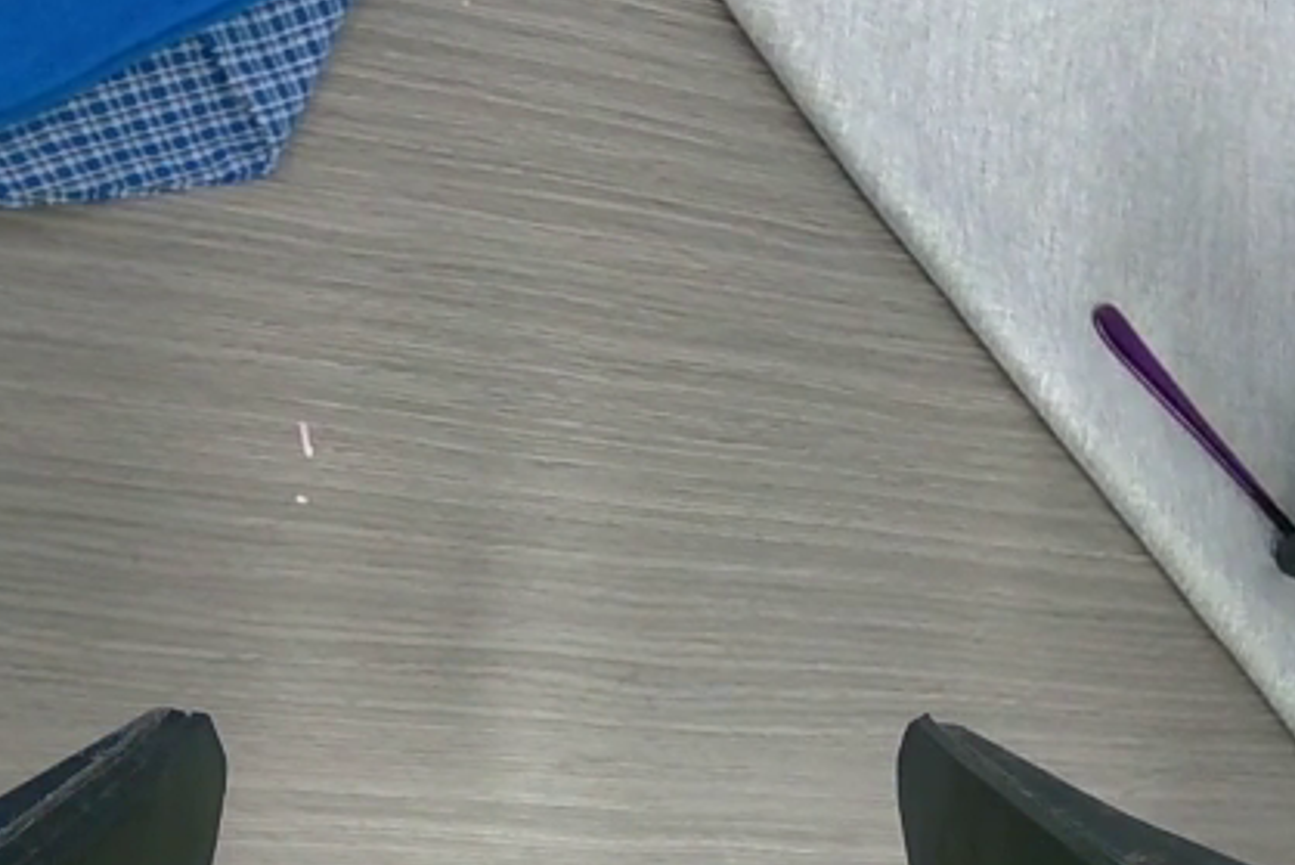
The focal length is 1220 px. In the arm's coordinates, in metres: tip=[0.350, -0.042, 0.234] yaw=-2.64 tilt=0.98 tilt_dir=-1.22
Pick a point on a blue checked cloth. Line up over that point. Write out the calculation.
Blue checked cloth: pixel (206, 116)
Spot straight below the gripper: (405, 716)
Gap right in the picture ≈ -0.061 m
Gap up in the picture ≈ 0.171 m
Picture right, in the arm's axes = (cos(yaw), sin(yaw)) = (cos(-2.64), sin(-2.64)) = (-0.877, -0.481)
Picture up, in the arm's axes = (-sin(yaw), cos(yaw)) = (0.481, -0.877)
Move = gap right × picture right + gap up × picture up = -0.061 × (-0.877, -0.481) + 0.171 × (0.481, -0.877) = (0.136, -0.121) m
Target = tip + move = (0.350, -0.042) + (0.136, -0.121) = (0.486, -0.163) m
Length of the move = √(0.136² + (-0.121)²) = 0.182 m
Lined up before the move (within 0.02 m)? 0.182 ≥ 0.02, so no
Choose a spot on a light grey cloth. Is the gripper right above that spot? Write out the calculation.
Light grey cloth: pixel (1212, 150)
Spot straight below the gripper: (405, 716)
Gap right in the picture ≈ 0.284 m
Gap up in the picture ≈ 0.200 m
Picture right, in the arm's axes = (cos(yaw), sin(yaw)) = (cos(-2.64), sin(-2.64)) = (-0.877, -0.481)
Picture up, in the arm's axes = (-sin(yaw), cos(yaw)) = (0.481, -0.877)
Move = gap right × picture right + gap up × picture up = 0.284 × (-0.877, -0.481) + 0.200 × (0.481, -0.877) = (-0.153, -0.312) m
Target = tip + move = (0.350, -0.042) + (-0.153, -0.312) = (0.197, -0.354) m
Length of the move = √((-0.153)² + (-0.312)²) = 0.347 m
Lined up (within 0.02 m)? 0.347 ≥ 0.02, so no
